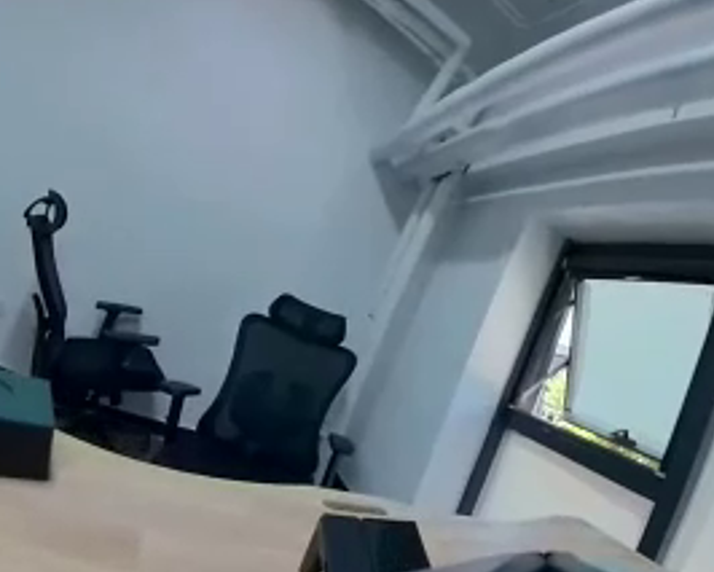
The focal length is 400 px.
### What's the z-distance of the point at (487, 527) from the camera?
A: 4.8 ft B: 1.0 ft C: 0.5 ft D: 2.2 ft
D

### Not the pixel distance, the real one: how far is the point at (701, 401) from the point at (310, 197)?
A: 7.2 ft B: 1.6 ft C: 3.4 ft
A

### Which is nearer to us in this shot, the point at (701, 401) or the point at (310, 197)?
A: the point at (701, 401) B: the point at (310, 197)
A

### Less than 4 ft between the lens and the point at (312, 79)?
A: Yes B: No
B

